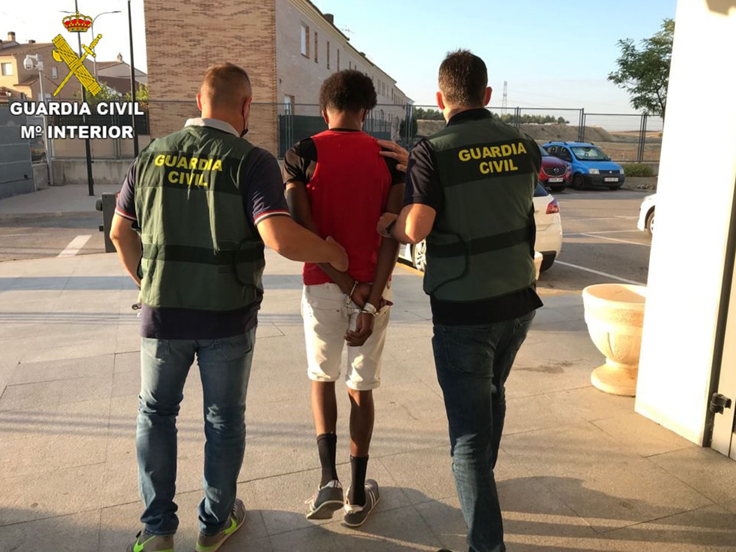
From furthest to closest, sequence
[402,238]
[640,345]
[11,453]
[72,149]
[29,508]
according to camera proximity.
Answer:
1. [72,149]
2. [640,345]
3. [11,453]
4. [29,508]
5. [402,238]

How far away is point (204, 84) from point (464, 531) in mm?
2143

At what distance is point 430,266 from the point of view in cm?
236

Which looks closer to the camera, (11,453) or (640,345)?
(11,453)

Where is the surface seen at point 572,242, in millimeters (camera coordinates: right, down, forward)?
(3943, -645, 11922)

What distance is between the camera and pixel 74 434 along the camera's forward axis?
354 cm

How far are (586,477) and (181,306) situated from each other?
218 centimetres

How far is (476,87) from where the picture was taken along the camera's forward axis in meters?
2.31

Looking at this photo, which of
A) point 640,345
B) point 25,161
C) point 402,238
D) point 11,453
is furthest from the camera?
point 25,161

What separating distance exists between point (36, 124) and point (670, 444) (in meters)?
24.9

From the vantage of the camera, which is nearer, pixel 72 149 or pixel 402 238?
pixel 402 238

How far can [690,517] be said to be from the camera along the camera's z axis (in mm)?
2790

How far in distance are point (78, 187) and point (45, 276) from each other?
652 inches

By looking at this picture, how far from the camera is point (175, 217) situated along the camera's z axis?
2219 millimetres

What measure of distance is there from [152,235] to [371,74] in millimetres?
51608

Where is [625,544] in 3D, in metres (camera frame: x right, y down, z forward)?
(1.09, 1.13, 2.61)

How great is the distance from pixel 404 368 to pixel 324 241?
244cm

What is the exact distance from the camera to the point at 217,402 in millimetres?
2366

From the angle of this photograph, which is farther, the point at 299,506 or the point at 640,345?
the point at 640,345

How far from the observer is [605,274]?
913 cm

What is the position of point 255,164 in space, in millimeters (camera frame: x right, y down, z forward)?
(-400, -399, 2202)

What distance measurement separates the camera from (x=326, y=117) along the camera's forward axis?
2750mm

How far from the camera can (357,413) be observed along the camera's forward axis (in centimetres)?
274
